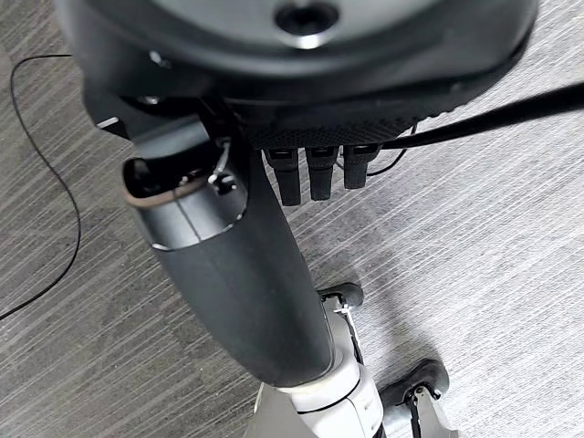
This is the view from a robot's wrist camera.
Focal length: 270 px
I want to know how far pixel column 149, row 315 is from the camera. [mm]
Its depth is about 648 millimetres.
Which is farther out, pixel column 101, row 290 or pixel column 368, row 181?
Farther: pixel column 101, row 290
How much distance separates the camera from pixel column 98, row 295 in mm?
Maybe 671 millimetres.
